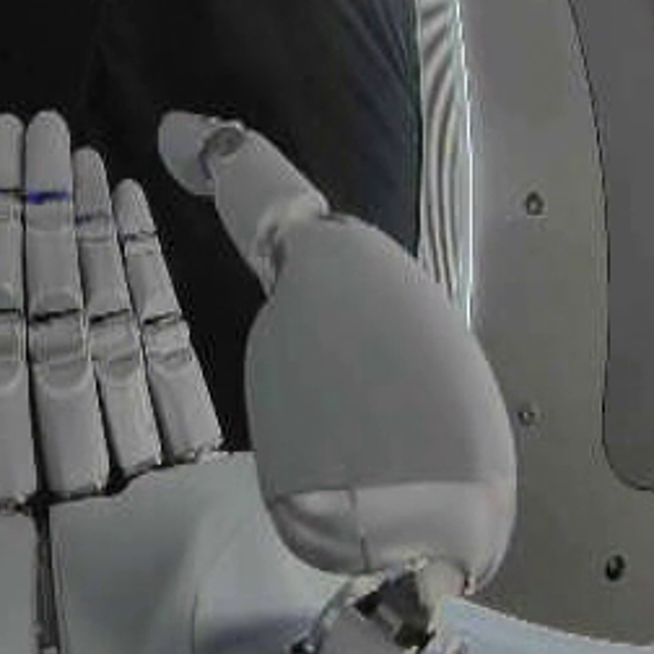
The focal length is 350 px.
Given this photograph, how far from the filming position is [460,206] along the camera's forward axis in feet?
5.011

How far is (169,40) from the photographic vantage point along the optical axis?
0.491 m

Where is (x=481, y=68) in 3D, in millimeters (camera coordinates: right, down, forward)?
(780, -905, 1430)

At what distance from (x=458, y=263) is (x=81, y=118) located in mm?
1487

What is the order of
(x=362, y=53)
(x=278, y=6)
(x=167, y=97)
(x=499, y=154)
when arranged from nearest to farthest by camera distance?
1. (x=167, y=97)
2. (x=278, y=6)
3. (x=362, y=53)
4. (x=499, y=154)

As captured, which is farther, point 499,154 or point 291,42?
point 499,154

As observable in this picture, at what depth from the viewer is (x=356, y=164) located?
0.973 meters

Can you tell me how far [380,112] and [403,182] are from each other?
224 mm

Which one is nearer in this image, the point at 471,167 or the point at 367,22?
the point at 367,22

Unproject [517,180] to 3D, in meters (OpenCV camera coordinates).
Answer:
(0.838, -0.454, 1.384)

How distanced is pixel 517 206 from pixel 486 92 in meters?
0.440

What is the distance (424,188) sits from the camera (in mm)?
1326

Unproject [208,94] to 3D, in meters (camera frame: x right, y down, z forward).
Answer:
(-0.208, -0.348, 0.570)

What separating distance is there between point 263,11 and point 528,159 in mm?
1210

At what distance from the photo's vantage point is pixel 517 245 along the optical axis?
1.414 meters

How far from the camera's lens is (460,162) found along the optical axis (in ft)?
4.985

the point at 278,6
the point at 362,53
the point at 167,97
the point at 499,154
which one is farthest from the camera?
the point at 499,154

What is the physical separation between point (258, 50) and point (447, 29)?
1279mm

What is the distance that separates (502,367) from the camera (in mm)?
1506

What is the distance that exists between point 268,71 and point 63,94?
1.482 ft

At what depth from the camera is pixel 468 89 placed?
4.953ft

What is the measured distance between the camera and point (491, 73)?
4.588 feet
